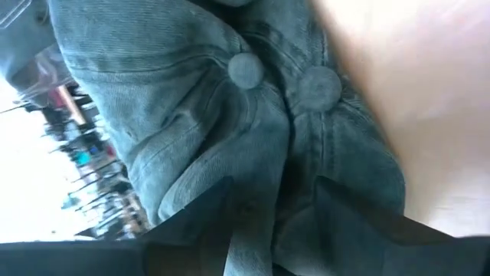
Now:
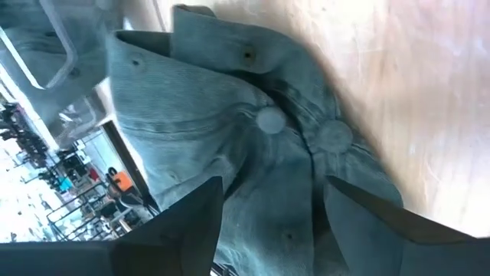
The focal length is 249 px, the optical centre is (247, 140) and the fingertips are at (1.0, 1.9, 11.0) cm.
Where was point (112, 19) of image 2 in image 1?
out of view
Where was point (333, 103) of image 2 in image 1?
[320, 43]
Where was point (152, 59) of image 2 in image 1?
out of view
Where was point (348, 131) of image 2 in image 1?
[337, 81]
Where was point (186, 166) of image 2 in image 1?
[141, 120]
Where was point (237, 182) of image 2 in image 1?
[205, 146]
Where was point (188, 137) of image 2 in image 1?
[138, 79]
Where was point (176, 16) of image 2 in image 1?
out of view
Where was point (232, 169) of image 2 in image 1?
[198, 128]
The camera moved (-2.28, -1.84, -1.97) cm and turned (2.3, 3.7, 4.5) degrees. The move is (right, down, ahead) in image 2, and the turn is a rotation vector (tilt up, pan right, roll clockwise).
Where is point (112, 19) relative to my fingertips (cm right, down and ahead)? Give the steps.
Same point in image 1: out of view, so can't triangulate
Depth by eye ≈ 20.2 cm
Right of the camera ≈ -11.1 cm
Down from the camera ≈ -10.0 cm
From the fingertips = (right, down, depth) - fingertips = (-11.1, -10.0, 20.2) - (1.0, 1.9, 11.0) = (-12.1, -11.9, 9.2) cm
Between the fingers? no
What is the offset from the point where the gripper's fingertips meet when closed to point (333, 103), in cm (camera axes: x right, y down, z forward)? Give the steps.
Same point in image 1: (320, 43)
Lens distortion: small
With the camera's turn undone = (320, 43) rotated by (-2.3, -3.7, -4.5) degrees = (295, 51)
Disparity in y = 51 - 103 = -52 px
Pixels from centre = 51 - 140 = -89 px
Depth = (focal length · move down - pixels from centre · move ahead) / disparity = (249 · (-1.84) - (-89) · (-1.97)) / (-52) = (-458.16 - 175.33) / (-52) = -633.49 / (-52) = 12.2 cm
Right of the camera = (x - centre x) · depth / focal length = (333 - 247) · 12.2 / 249 = 4.2 cm
Down from the camera = (y - centre y) · depth / focal length = (103 - 140) · 12.2 / 249 = -1.8 cm
From the fingertips = (right, down, depth) - fingertips = (4.2, -1.8, 12.2) - (1.0, 1.9, 11.0) = (3.2, -3.7, 1.2) cm
Between the fingers? no
